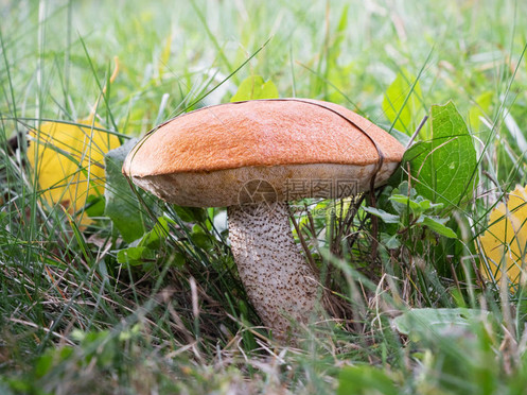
the mushroom located at 265,184 to the green leaf located at 445,158 dist (cm): 9.3
the green leaf located at 445,158 width (real) (cm): 3.2
the speckled white stem located at 271,265 width across (cm): 2.9
the green leaf located at 445,158 or the yellow leaf located at 70,161 in front: green leaf
the mushroom measured width (cm): 10.4
measured depth of the speckled white stem located at 271,265 (cm): 33.9
the yellow leaf located at 70,161 - width (cm): 4.7
